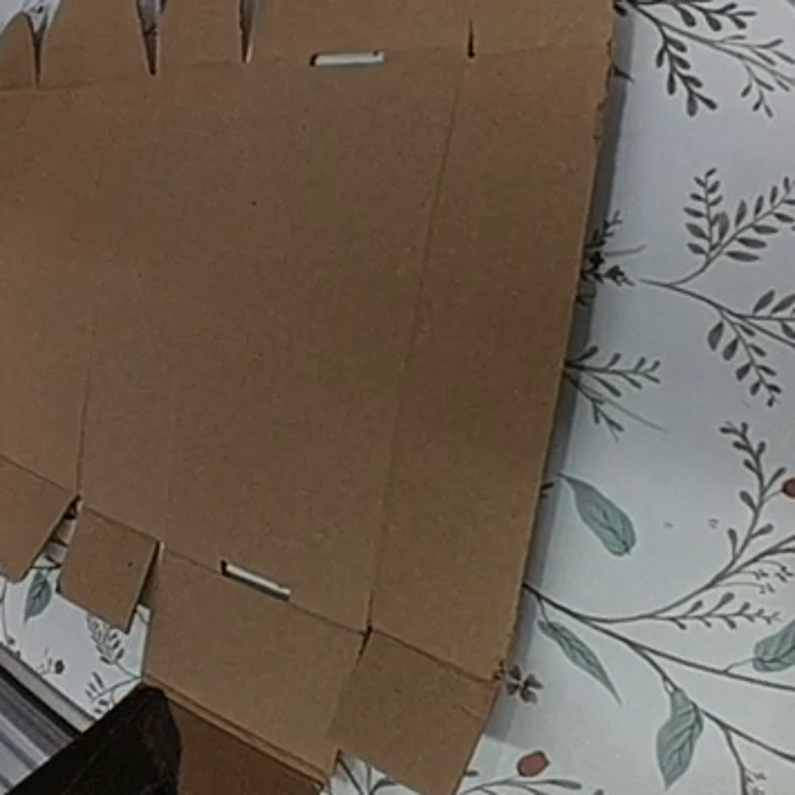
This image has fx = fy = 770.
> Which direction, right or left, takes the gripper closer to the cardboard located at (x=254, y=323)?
left
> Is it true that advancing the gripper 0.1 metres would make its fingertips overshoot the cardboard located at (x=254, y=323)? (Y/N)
N
